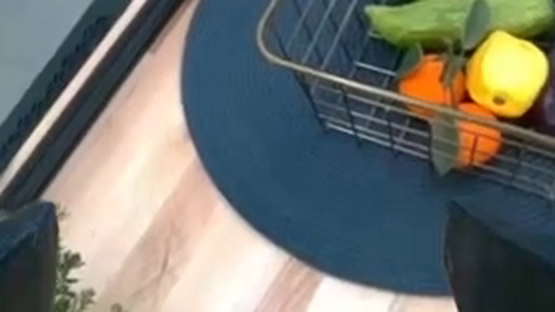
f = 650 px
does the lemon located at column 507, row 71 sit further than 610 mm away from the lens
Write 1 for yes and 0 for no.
0
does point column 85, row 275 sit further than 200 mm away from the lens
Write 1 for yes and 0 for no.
1
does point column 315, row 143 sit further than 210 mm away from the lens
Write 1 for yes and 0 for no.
1
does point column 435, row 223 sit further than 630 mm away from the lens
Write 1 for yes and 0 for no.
0
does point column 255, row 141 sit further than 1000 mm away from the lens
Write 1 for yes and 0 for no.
0
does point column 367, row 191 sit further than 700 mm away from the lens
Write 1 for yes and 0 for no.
0
